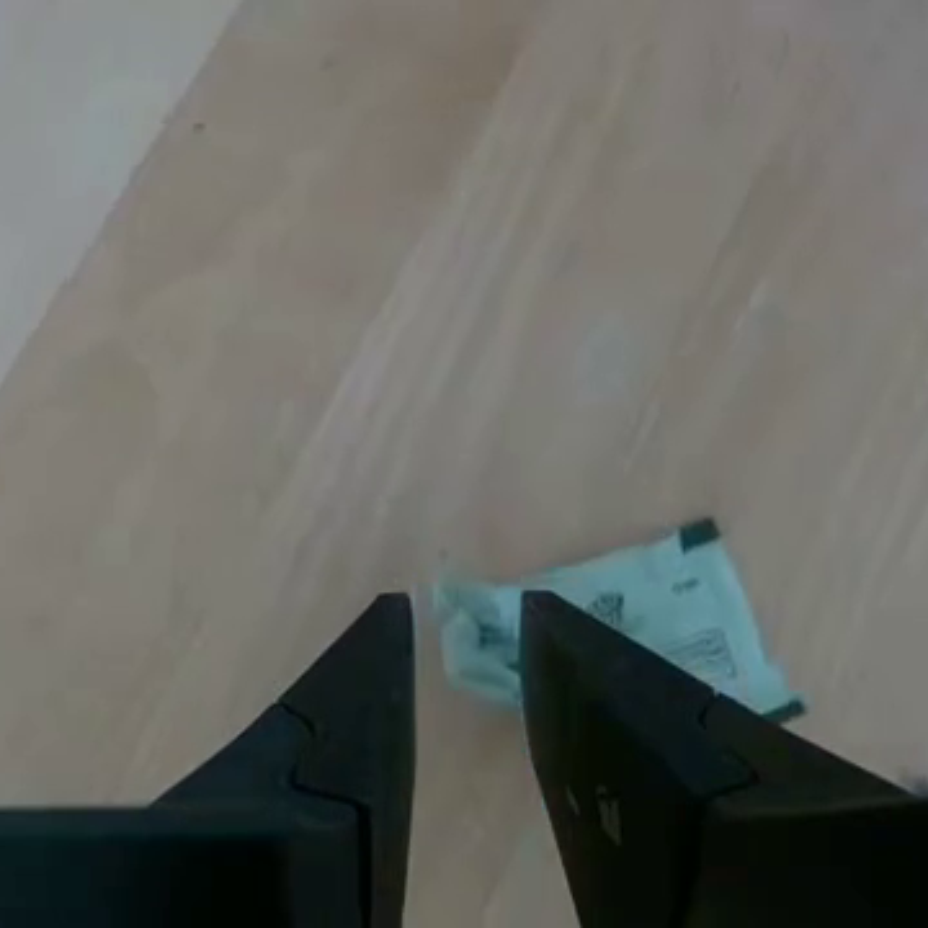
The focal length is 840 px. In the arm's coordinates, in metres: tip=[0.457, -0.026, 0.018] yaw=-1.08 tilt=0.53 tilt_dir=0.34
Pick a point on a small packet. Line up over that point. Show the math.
Small packet: at (632, 607)
Spot straight below the gripper: (444, 617)
Gap right in the picture ≈ 0.028 m
Gap up in the picture ≈ 0.001 m
Picture right, in the arm's axes = (cos(yaw), sin(yaw)) = (cos(-1.08), sin(-1.08)) = (0.471, -0.882)
Picture up, in the arm's axes = (-sin(yaw), cos(yaw)) = (0.882, 0.471)
Move = gap right × picture right + gap up × picture up = 0.028 × (0.471, -0.882) + 0.001 × (0.882, 0.471) = (0.014, -0.024) m
Goal = tip + move = (0.457, -0.026) + (0.014, -0.024) = (0.471, -0.050) m
Distance to move = √(0.014² + (-0.024)²) = 0.028 m
Lined up already (within 0.02 m)? 0.028 ≥ 0.02, so no
